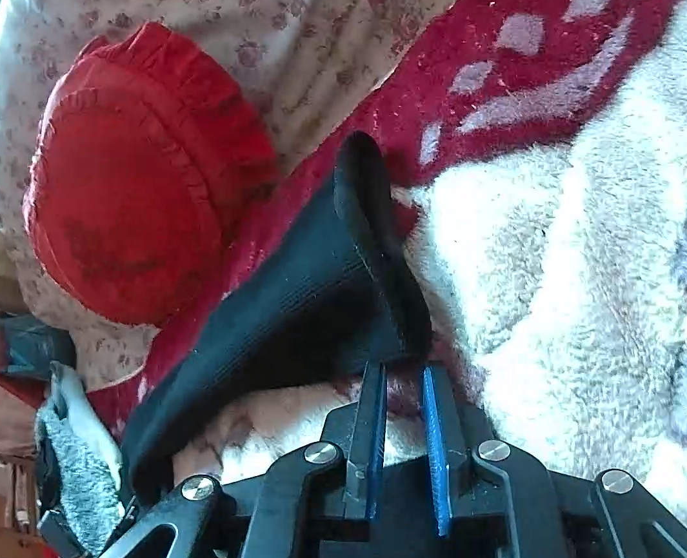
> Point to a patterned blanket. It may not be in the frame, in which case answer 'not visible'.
(685, 269)
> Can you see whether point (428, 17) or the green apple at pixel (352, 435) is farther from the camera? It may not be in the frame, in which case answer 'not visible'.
not visible
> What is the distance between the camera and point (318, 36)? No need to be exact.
12 in
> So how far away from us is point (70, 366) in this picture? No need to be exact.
34 in
